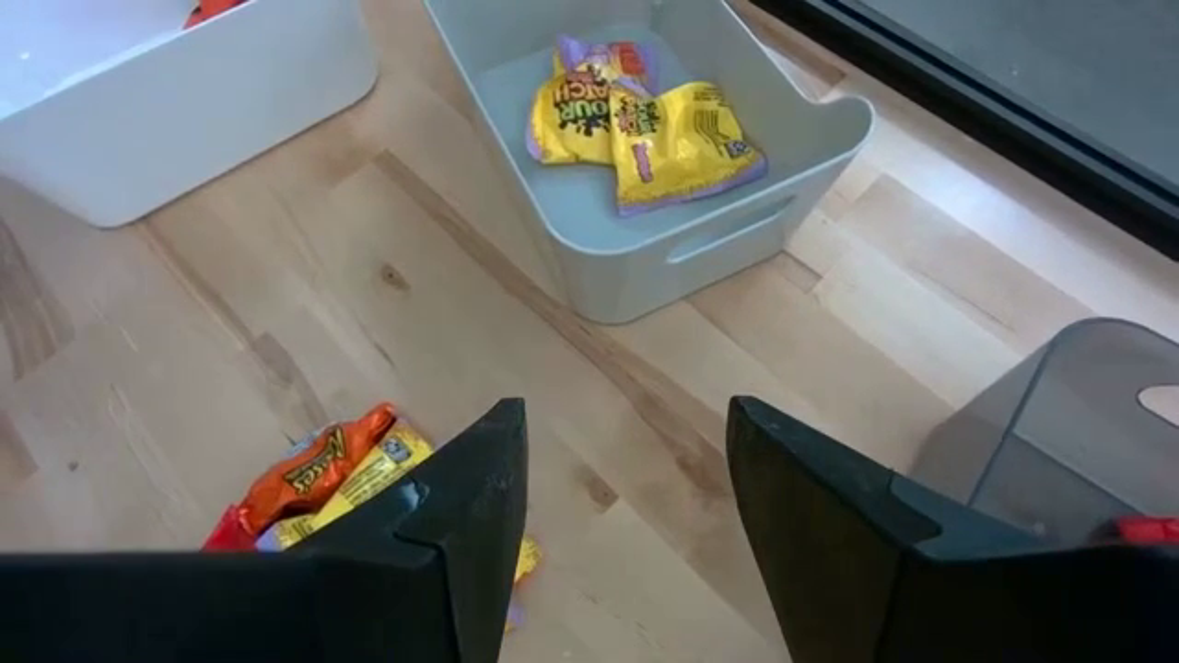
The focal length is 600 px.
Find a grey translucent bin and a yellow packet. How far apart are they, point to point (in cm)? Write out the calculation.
Grey translucent bin: pixel (1054, 453), depth: about 25.3 cm
Yellow packet: pixel (686, 157), depth: about 29.6 cm
Gap across the image: about 20.3 cm
Depth gap = 29.6 - 25.3 = 4.3 cm
Straight-line distance = sqrt(gap across the image^2 + depth gap^2) = sqrt(20.3^2 + 4.3^2) = 20.8 cm
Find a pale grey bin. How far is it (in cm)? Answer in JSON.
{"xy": [636, 260], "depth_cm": 22.0}
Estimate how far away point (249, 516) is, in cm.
23.5
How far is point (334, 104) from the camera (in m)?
0.336
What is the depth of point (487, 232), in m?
0.309
